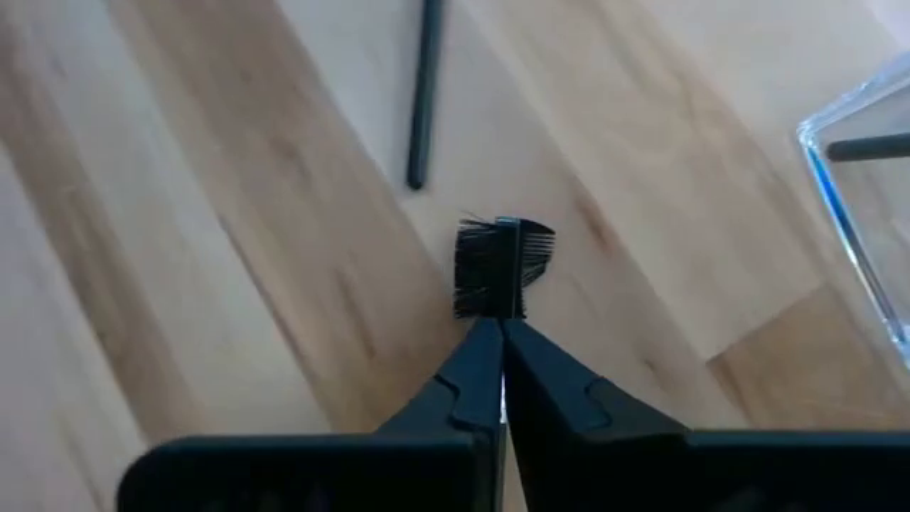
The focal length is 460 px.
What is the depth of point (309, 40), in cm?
12.5
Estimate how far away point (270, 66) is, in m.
0.125
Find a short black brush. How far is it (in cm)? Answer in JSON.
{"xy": [504, 248], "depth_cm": 11.3}
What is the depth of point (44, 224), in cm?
12.4
